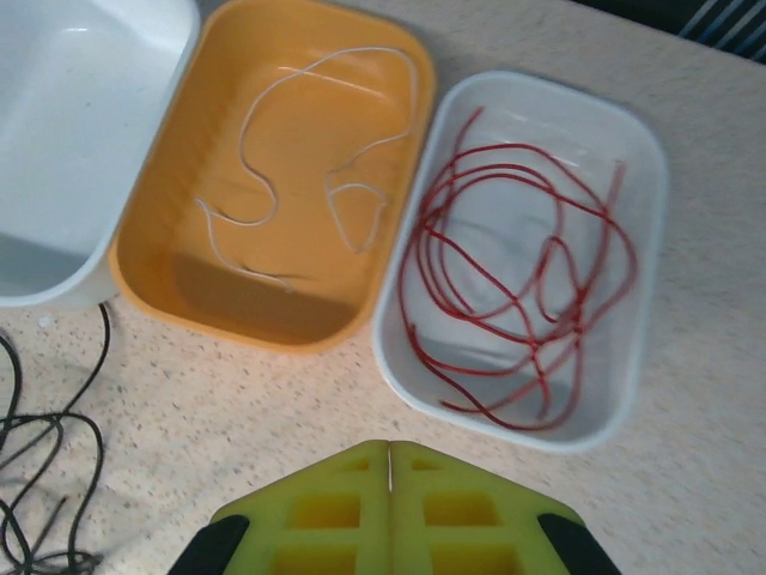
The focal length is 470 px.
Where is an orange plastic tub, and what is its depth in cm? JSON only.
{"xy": [357, 98], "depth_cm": 37.8}
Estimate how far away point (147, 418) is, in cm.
31.1
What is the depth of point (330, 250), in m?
0.347
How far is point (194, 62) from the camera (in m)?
0.305
